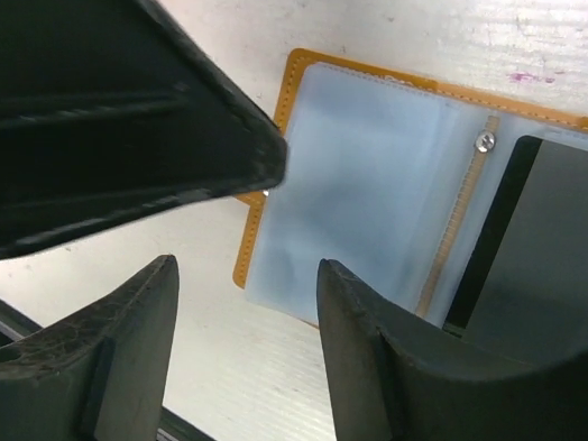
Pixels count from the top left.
Point x=259, y=101 sits 20.3 cm from the camera.
Of point x=170, y=329 and point x=98, y=290, the one with the larger depth is point x=98, y=290.
Straight-line distance, point x=98, y=290 to point x=409, y=231: 18.6 cm.
The depth of point x=54, y=212 is 9.4 cm.
When point x=409, y=231 and point x=254, y=401 are compared by camera distance, the farther is point x=254, y=401.
